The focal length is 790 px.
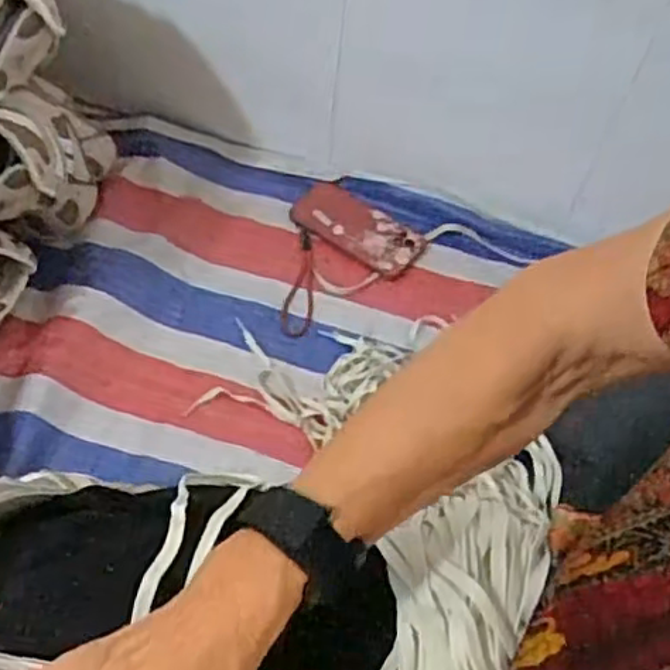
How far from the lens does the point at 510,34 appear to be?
100.3 centimetres

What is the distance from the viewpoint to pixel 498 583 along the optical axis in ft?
1.298

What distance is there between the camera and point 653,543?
11.49 inches

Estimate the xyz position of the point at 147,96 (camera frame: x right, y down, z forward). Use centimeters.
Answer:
(-23.4, -29.1, 100.6)

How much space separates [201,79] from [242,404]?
42.1 centimetres

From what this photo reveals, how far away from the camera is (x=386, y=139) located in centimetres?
116.0

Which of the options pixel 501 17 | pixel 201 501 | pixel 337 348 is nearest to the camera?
pixel 201 501

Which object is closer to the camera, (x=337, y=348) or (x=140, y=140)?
(x=337, y=348)

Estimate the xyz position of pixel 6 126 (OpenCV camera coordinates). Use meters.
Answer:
(-0.308, -0.192, 0.750)

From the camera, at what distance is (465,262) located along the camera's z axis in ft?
3.164

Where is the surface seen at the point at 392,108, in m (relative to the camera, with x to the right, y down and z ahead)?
(0.074, -0.300, 1.109)

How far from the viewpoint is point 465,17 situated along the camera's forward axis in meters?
0.969

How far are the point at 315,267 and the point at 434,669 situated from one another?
61.8 centimetres

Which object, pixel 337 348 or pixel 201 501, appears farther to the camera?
pixel 337 348

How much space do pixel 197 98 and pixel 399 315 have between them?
0.385 m

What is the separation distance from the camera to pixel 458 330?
0.371 metres

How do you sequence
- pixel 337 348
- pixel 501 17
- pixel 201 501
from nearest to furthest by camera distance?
1. pixel 201 501
2. pixel 337 348
3. pixel 501 17

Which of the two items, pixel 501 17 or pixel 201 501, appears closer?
pixel 201 501

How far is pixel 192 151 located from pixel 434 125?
13.67 inches

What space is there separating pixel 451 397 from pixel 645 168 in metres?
0.694

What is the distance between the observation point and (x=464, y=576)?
1.283ft

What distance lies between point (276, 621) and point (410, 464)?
88mm

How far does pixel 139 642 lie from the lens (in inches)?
12.39
